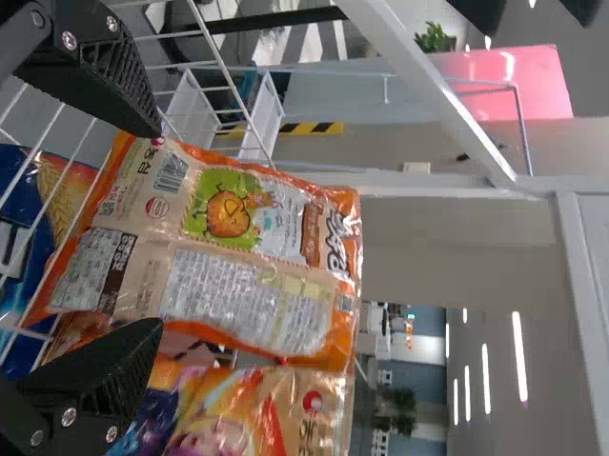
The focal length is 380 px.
point (505, 213) depth estimate (inches) = 56.6
point (208, 182) distance to camera (inches) = 11.1
point (2, 332) z-depth (inches) = 9.9
point (241, 401) depth (from camera) (inches) = 8.7
point (22, 207) depth (from camera) (inches) = 10.4
point (167, 307) distance from viewpoint (inches) = 9.3
distance from camera to point (517, 171) (inches) = 58.2
